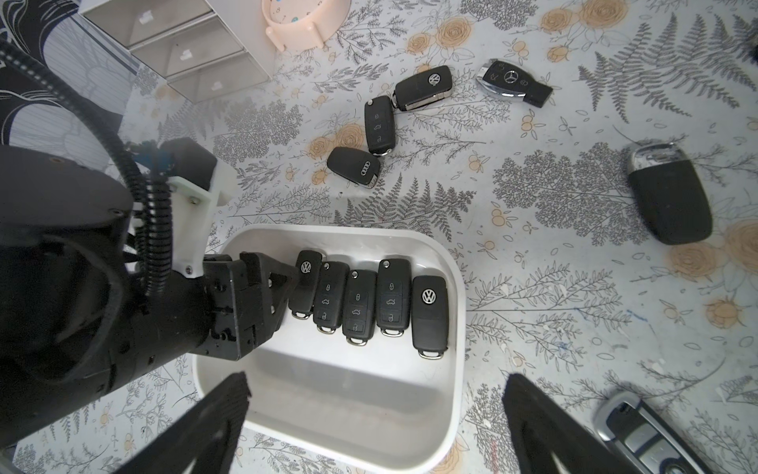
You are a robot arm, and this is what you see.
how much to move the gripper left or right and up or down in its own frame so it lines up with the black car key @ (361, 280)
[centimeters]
1.5cm left; 6.9cm down
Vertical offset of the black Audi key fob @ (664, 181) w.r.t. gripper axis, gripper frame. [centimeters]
3.0cm up
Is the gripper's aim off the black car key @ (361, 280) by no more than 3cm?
no
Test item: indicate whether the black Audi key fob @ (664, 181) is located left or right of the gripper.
right
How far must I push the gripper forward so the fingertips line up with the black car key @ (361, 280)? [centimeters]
16.0cm
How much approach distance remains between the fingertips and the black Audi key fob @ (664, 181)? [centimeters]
14.8cm
